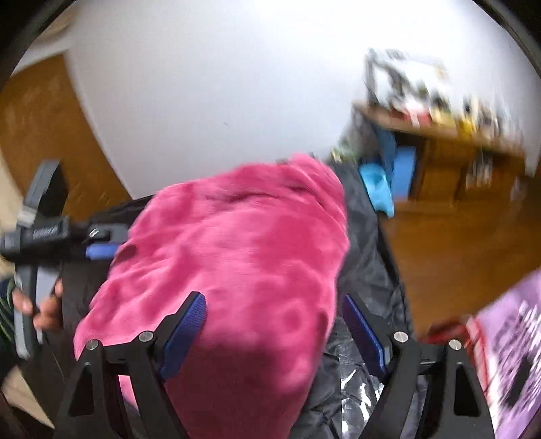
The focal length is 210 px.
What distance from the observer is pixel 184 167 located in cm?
148.6

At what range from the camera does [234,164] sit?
147.3cm

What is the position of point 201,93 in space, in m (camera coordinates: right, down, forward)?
(-0.466, -0.918, 1.049)

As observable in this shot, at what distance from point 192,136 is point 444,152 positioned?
1.570m

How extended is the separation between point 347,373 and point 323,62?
140.1cm

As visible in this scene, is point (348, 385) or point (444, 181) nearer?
point (348, 385)

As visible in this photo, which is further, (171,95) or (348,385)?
(171,95)

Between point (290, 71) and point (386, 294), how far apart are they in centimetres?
127.1

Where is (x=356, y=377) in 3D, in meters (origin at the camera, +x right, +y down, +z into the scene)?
(0.103, 0.174, 0.200)

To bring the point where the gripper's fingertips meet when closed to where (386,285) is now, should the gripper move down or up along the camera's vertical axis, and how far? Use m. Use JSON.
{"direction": "down", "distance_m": 0.039}

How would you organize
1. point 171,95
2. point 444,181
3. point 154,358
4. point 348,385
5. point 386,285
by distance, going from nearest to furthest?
point 154,358, point 348,385, point 386,285, point 444,181, point 171,95

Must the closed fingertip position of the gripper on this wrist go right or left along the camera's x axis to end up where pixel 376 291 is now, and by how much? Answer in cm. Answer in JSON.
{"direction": "right", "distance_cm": 15.3}

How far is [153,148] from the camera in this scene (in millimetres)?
1329

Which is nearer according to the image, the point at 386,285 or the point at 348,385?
the point at 348,385

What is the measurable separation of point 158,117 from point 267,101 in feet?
2.553

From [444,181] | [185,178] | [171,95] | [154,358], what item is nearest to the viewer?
[154,358]

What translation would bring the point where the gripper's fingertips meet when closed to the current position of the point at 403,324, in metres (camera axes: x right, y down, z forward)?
(0.179, 0.085, 0.101)

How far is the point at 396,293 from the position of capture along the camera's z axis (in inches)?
10.48

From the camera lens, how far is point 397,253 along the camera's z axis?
0.880 meters

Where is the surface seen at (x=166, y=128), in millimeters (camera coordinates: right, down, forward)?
(-774, -784, 1214)

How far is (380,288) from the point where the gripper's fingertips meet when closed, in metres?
0.225

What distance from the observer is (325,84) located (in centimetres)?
100.4

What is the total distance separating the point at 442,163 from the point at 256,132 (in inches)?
45.70

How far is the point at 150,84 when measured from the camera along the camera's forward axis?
93.3 cm

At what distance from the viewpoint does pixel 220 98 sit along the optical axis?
1.085m

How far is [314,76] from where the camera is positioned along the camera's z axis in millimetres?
971

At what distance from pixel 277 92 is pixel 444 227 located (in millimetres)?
1267
